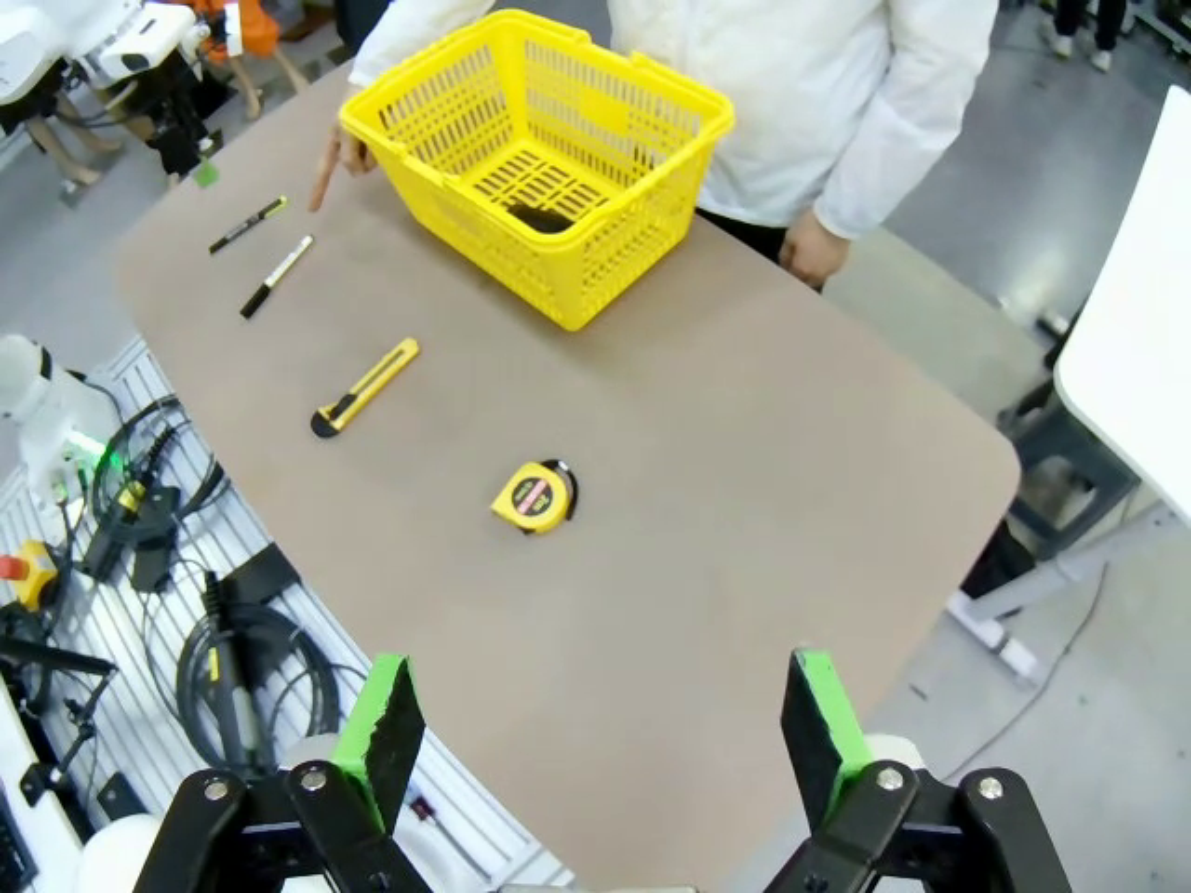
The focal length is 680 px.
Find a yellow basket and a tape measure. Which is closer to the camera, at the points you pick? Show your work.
Yellow basket: at (514, 121), depth ≈ 79.0 cm
Tape measure: at (540, 497), depth ≈ 61.1 cm
Comparison: 61.1 < 79.0
Closer to the camera: tape measure
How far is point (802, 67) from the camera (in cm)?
57.9
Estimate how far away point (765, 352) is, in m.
0.678
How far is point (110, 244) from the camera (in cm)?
215.2
